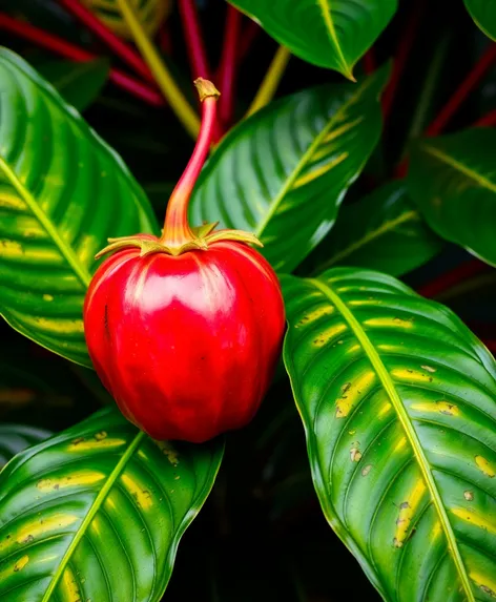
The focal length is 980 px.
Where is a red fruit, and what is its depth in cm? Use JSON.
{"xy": [185, 320], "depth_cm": 28.5}
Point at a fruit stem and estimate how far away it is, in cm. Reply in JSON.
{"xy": [191, 170], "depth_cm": 31.7}
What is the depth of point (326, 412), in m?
0.296
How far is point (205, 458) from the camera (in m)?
0.321
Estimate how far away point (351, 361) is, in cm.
30.7
